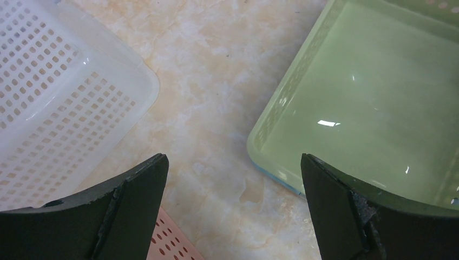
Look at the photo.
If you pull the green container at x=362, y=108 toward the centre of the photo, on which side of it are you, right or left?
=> left
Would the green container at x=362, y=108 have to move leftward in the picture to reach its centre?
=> yes
